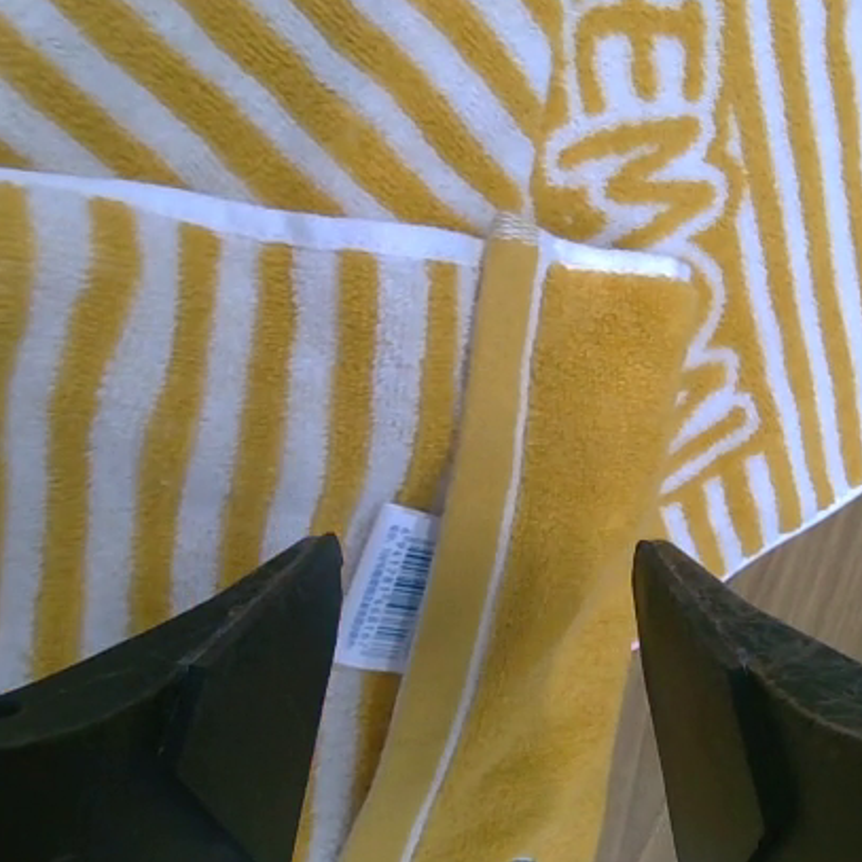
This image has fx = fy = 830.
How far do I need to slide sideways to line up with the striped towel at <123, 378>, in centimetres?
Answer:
left 6.8
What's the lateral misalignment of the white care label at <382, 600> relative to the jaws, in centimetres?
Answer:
left 2.2
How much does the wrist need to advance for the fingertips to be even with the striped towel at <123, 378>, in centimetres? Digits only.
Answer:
2.8
